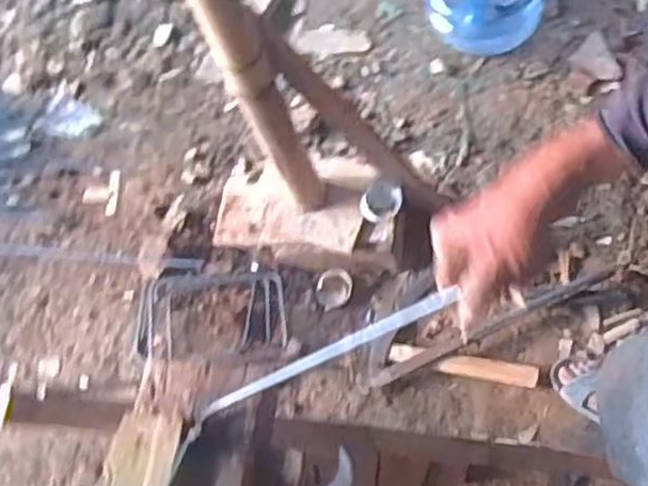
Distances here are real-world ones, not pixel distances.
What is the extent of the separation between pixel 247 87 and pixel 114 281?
2.107ft

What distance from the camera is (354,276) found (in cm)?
162.6

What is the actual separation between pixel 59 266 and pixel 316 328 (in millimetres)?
593

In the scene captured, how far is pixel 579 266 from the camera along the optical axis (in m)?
1.625

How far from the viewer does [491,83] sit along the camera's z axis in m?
1.876

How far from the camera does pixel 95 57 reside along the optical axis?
2.124m

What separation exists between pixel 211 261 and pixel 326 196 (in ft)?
1.106

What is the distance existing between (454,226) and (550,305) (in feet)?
3.829

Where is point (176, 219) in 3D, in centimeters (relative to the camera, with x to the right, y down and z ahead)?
(-30.9, -4.3, 175.6)

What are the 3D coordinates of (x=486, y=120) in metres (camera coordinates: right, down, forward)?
(0.409, -0.299, 1.821)

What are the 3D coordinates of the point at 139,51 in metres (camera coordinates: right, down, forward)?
(-0.452, -0.483, 2.131)

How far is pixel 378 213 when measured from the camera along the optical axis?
60.46 inches

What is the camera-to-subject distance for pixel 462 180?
5.672 feet

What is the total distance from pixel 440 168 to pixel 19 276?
970 mm

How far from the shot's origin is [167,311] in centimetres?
167.0

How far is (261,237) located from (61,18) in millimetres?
1001

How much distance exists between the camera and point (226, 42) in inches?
44.86

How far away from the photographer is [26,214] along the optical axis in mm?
1889
